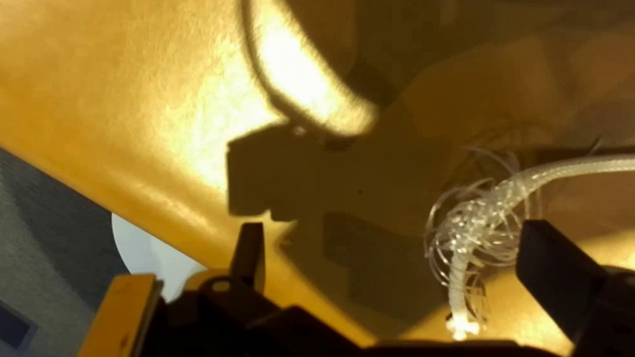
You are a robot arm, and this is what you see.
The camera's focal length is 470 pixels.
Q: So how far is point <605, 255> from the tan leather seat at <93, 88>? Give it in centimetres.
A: 21.1
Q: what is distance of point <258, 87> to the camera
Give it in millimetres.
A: 181
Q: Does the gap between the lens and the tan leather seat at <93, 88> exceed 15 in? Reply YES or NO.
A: NO
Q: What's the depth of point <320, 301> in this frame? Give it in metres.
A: 0.217
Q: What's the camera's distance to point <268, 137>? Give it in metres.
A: 0.188
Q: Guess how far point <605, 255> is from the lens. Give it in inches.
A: 6.9
